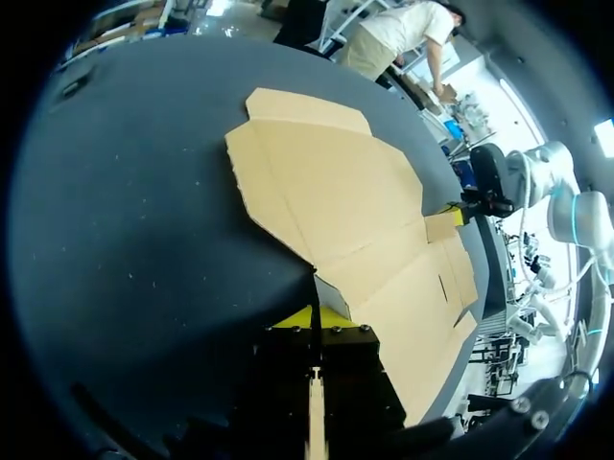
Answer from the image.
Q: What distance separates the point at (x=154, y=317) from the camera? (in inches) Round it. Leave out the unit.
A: 3
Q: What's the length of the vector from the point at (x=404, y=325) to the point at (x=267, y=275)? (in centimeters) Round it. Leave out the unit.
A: 14
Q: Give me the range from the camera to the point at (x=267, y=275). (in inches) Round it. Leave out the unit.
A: 5
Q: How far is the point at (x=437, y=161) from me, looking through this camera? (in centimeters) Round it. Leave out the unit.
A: 46
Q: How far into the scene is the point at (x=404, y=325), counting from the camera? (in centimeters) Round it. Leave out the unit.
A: 17
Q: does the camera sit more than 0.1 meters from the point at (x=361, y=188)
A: yes
